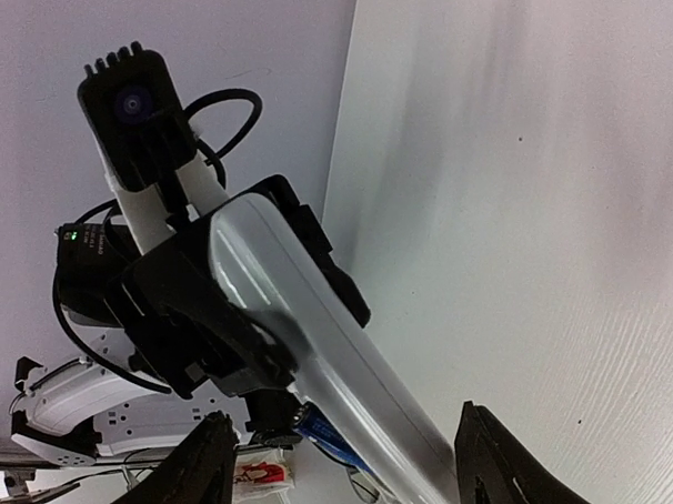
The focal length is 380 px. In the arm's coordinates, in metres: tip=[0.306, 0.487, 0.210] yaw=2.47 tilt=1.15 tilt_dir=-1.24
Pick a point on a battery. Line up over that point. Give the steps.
Battery: at (330, 433)
Where the gripper would land: (345, 432)
Gap right in the picture ≈ -0.006 m
Gap up in the picture ≈ -0.002 m
Picture right, in the arm's axes = (cos(yaw), sin(yaw)) = (cos(2.47), sin(2.47)) = (-0.783, 0.622)
Picture up, in the arm's axes = (-sin(yaw), cos(yaw)) = (-0.622, -0.783)
Move = gap right × picture right + gap up × picture up = -0.006 × (-0.783, 0.622) + (-0.002) × (-0.622, -0.783) = (0.006, -0.002) m
Goal = tip + move = (0.306, 0.487) + (0.006, -0.002) = (0.312, 0.485) m
Distance to move = √(0.006² + (-0.002)²) = 0.006 m
Lined up before moving (within 0.02 m)? 0.006 < 0.02, so yes
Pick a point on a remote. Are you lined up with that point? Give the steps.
Remote: at (317, 321)
Where the gripper would land: (345, 432)
Gap right in the picture ≈ 0.002 m
Gap up in the picture ≈ 0.032 m
Picture right, in the arm's axes = (cos(yaw), sin(yaw)) = (cos(2.47), sin(2.47)) = (-0.783, 0.622)
Picture up, in the arm's axes = (-sin(yaw), cos(yaw)) = (-0.622, -0.783)
Move = gap right × picture right + gap up × picture up = 0.002 × (-0.783, 0.622) + 0.032 × (-0.622, -0.783) = (-0.021, -0.024) m
Goal = tip + move = (0.306, 0.487) + (-0.021, -0.024) = (0.285, 0.463) m
Distance to move = √((-0.021)² + (-0.024)²) = 0.032 m
Lined up (within 0.02 m)? 0.032 ≥ 0.02, so no
